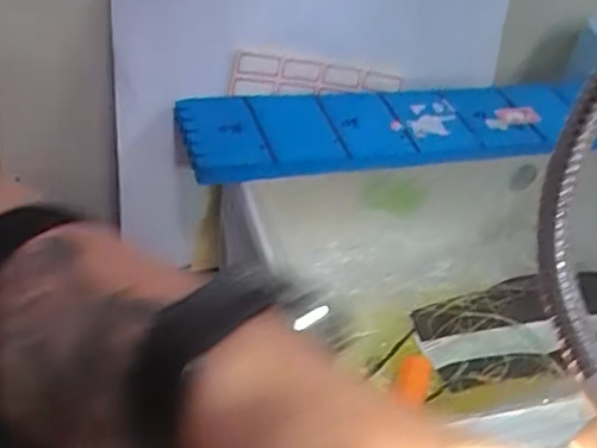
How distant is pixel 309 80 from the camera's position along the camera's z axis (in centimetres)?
46.4

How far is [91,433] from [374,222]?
0.311 meters

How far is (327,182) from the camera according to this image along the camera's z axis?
43.3 cm

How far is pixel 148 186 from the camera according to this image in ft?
1.472

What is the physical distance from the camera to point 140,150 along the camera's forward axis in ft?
1.372

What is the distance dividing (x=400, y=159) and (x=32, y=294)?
10.00 inches

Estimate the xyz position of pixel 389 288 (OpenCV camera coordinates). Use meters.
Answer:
(0.060, 0.043, 0.470)

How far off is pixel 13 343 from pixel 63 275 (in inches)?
1.00

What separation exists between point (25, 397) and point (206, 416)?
0.077 m

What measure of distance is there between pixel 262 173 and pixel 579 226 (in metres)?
0.238

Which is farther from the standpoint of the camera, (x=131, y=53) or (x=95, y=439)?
(x=131, y=53)

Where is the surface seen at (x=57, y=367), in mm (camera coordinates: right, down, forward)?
(-69, 41, 201)

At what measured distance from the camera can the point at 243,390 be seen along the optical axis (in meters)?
0.165

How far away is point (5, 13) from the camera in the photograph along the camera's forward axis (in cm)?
46.3

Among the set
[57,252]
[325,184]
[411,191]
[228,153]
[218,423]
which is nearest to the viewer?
[218,423]

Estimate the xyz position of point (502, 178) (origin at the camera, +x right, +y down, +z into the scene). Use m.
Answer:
(0.148, -0.033, 0.517)

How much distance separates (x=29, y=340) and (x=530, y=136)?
34.4 cm

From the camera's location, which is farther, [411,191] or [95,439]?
[411,191]

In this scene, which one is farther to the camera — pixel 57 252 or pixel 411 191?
pixel 411 191

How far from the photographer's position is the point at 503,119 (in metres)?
0.452

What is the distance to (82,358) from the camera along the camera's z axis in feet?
0.632

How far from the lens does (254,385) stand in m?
0.165

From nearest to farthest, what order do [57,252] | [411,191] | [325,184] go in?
[57,252] → [325,184] → [411,191]
